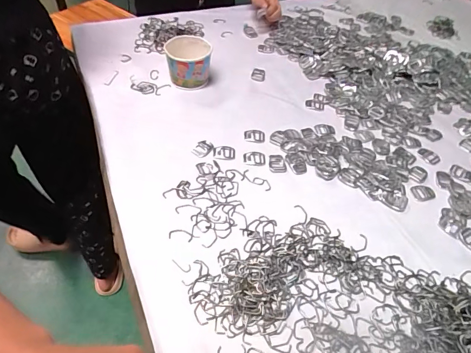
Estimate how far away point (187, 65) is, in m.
0.677
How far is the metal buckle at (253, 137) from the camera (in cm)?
64.9
